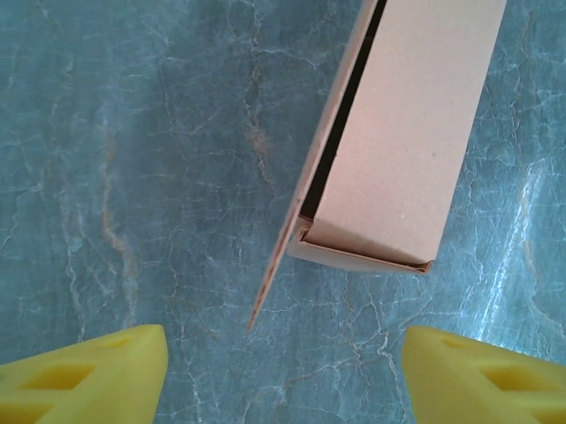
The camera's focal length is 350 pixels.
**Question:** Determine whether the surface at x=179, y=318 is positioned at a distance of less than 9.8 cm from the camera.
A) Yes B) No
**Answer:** B)

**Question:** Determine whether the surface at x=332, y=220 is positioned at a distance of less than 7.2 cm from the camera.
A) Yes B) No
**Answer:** B)

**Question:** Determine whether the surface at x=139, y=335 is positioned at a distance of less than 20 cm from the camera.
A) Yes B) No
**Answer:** A)

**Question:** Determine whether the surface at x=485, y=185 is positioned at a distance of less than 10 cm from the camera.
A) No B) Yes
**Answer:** A)

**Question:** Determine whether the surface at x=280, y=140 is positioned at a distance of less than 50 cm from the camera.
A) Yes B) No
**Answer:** A)

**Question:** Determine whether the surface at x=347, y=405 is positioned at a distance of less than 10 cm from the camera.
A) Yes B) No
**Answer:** B)

